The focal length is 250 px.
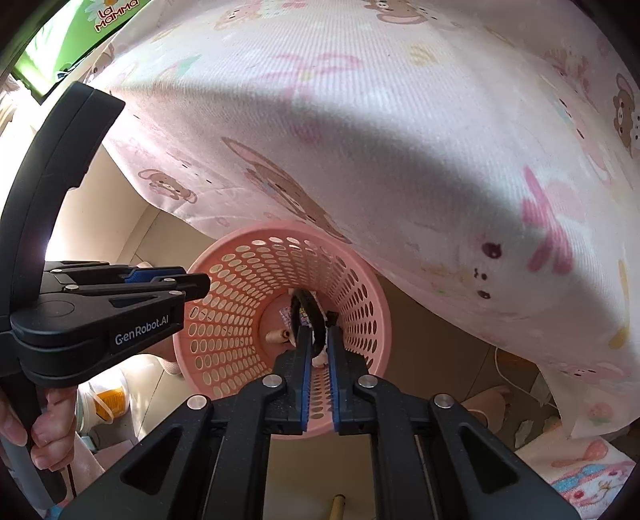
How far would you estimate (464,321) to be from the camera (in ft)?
0.452

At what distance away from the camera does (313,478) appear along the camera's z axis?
384 mm

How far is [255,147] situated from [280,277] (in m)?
0.341

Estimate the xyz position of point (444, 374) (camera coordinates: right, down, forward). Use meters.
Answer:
(0.245, 0.208, 0.410)

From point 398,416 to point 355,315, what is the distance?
0.291 metres

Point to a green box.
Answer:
[80,36]

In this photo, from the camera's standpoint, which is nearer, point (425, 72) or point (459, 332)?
point (425, 72)

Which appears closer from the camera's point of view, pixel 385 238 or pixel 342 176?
pixel 342 176

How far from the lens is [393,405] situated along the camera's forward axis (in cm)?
6.5

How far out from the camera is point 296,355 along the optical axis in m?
0.098

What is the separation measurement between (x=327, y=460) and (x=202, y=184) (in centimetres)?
53.6

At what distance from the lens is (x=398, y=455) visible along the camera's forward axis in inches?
1.80

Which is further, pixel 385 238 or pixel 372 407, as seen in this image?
pixel 385 238

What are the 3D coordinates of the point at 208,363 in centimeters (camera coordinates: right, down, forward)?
(-14.6, 12.3, 28.0)

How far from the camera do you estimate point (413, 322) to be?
43.6 cm

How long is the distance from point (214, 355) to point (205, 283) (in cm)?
18.3

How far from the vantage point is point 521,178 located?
0.142ft

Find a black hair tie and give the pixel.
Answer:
(305, 315)

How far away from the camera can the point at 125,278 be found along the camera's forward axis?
4.93 inches
